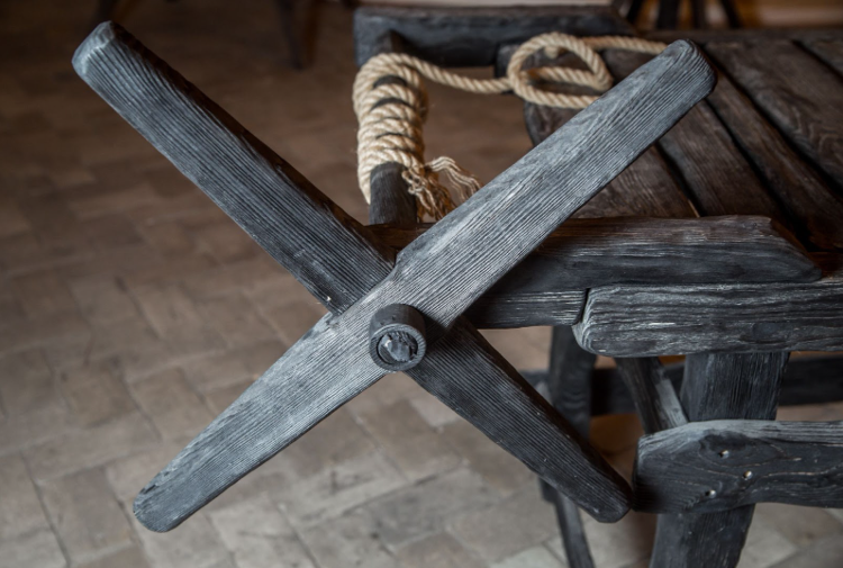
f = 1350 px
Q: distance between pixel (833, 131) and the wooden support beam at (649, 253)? 0.50 meters
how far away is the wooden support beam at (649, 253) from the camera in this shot 1.34 meters
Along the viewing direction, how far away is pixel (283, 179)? 1.24 meters
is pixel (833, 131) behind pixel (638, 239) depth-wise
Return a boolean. true
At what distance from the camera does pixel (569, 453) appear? 1.49 meters
